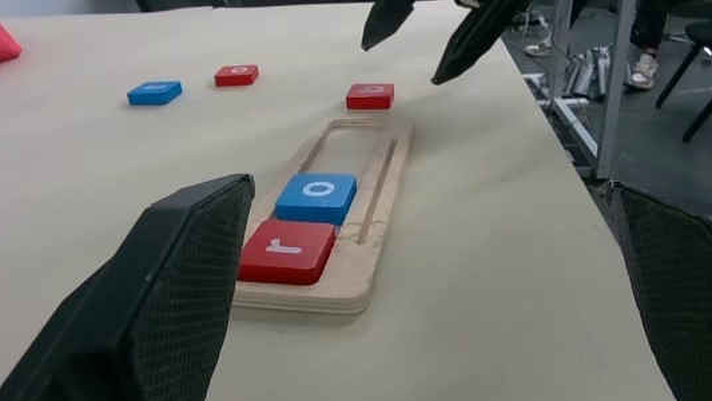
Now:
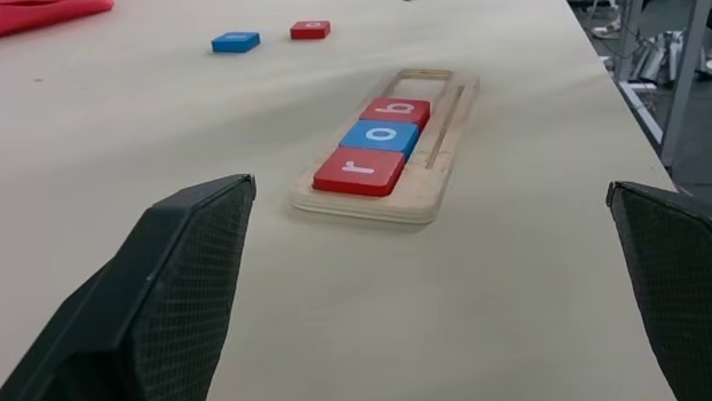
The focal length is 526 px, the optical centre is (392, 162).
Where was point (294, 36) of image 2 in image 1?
[219, 84]
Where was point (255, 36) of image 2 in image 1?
[176, 86]
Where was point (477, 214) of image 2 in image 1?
[415, 292]
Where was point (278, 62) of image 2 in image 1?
[201, 114]
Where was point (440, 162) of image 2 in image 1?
[373, 235]
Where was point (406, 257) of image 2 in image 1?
[340, 354]
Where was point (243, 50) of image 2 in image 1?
[163, 101]
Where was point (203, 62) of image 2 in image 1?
[119, 117]
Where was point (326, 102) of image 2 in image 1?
[252, 161]
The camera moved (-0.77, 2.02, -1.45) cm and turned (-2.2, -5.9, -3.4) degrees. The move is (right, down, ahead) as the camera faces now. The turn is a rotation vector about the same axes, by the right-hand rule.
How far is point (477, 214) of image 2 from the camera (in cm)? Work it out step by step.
In image 1: (415, 292)
Lens distortion: small
With the camera's turn undone = (415, 292) rotated by (2.2, 5.9, 3.4) degrees = (462, 275)
Parallax in y = 275 − 214 = 61 px
Pixels from centre = 275 − 162 = 113 px
Depth = (focal length × move down − pixels from centre × move ahead) ÷ parallax = (526 × 2.02 − 113 × (-1.45)) ÷ 61 = (1062.52 − (-163.85)) ÷ 61 = 1226.37 ÷ 61 = 20.1 cm
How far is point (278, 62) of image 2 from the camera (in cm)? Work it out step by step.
In image 1: (201, 114)
Lens distortion: small
With the camera's turn undone = (201, 114) rotated by (2.2, 5.9, 3.4) degrees = (263, 86)
Parallax in y = 86 − 62 = 24 px
Pixels from centre = 86 − 162 = -76 px
Depth = (focal length × move down − pixels from centre × move ahead) ÷ parallax = (526 × 2.02 − (-76) × (-1.45)) ÷ 24 = (1062.52 − 110.2) ÷ 24 = 952.32 ÷ 24 = 39.7 cm
